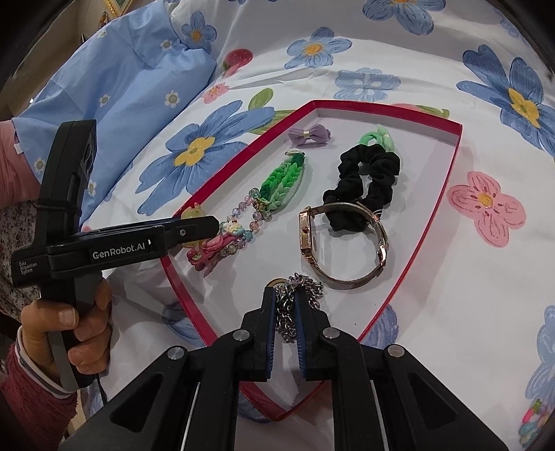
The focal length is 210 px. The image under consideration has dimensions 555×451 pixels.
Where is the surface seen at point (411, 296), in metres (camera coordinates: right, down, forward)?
(0.081, 0.036, 0.112)

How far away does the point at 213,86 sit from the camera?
1.442ft

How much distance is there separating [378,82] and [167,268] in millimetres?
384

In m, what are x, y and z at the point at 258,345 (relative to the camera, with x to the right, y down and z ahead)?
(-0.009, 0.042, 0.075)

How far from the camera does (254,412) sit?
0.090m

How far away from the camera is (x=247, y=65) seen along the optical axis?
403mm

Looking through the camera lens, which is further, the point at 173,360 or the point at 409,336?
the point at 409,336

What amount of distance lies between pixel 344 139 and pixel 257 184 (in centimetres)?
11.4

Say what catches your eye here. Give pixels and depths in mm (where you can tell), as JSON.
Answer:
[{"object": "blue pillow", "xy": [114, 80]}, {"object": "red-rimmed white tray", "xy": [447, 180]}, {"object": "gold watch", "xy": [343, 243], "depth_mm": 151}, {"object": "silver chain", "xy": [307, 284]}]

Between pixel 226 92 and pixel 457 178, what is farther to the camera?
pixel 226 92

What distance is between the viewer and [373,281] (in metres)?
0.127

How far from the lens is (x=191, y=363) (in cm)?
6.4

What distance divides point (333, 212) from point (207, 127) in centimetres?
33.6

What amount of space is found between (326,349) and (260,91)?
0.445 meters

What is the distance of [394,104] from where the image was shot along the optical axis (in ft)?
0.714

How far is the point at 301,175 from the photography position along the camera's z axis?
8.33 inches

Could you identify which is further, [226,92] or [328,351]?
[226,92]

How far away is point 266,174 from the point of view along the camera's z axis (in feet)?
0.756
